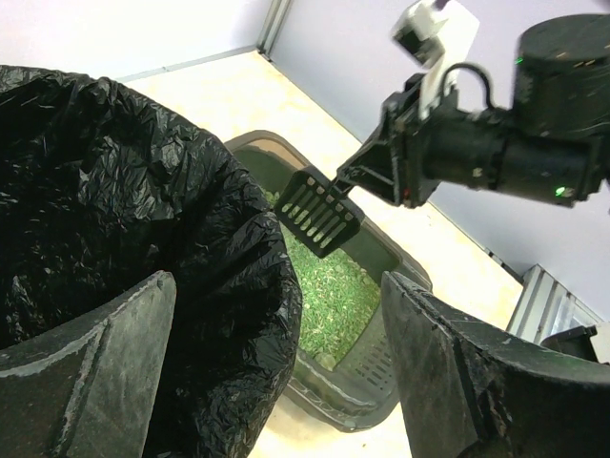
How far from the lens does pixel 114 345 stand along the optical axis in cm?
9.2

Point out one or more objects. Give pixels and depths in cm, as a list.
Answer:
- black slotted scoop [318,211]: 47.1 cm

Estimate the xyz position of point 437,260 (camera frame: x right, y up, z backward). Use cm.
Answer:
(21.9, -5.2, -70.6)

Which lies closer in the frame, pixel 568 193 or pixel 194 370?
pixel 194 370

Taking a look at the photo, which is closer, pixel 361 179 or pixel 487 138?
pixel 487 138

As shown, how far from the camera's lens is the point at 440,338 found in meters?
0.097

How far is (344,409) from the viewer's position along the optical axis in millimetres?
401

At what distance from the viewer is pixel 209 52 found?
0.809m

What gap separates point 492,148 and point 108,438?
11.63 inches

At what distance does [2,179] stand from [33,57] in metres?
0.388

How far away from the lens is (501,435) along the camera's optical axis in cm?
7.2

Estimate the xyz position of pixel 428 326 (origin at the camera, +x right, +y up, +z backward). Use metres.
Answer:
(0.030, -0.024, -0.105)

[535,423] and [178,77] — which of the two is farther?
[178,77]

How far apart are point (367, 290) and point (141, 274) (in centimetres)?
37.5

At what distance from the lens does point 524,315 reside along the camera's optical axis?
27.99 inches

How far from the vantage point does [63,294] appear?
0.288 m

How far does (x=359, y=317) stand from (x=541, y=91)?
1.200ft

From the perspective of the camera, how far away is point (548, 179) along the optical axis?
28.8cm
